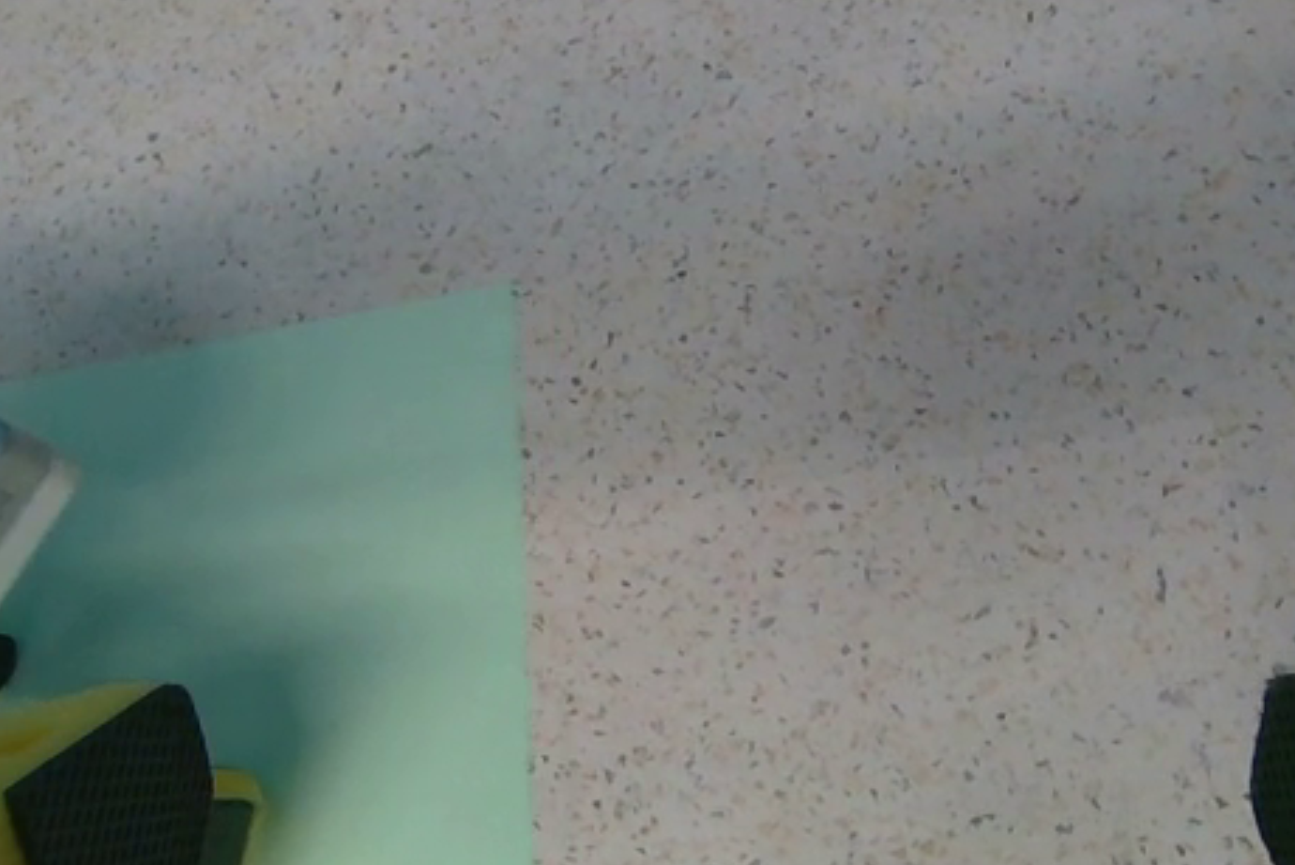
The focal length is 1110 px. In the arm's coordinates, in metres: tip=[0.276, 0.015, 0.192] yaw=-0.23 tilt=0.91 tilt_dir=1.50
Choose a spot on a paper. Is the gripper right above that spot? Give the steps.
Paper: at (291, 542)
Spot straight below the gripper: (893, 804)
Offset right in the image ≈ -0.166 m
Offset up in the image ≈ 0.071 m
Image right, in the arm's axes = (cos(yaw), sin(yaw)) = (cos(-0.23), sin(-0.23)) = (0.974, -0.228)
Image up, in the arm's axes = (-sin(yaw), cos(yaw)) = (0.228, 0.974)
Move = offset right × image right + offset up × image up = -0.166 × (0.974, -0.228) + 0.071 × (0.228, 0.974) = (-0.145, 0.107) m
New position = tip + move = (0.276, 0.015) + (-0.145, 0.107) = (0.131, 0.122) m
Length of the move = √((-0.145)² + 0.107²) = 0.180 m
Lined up (within 0.02 m)? 0.180 ≥ 0.02, so no
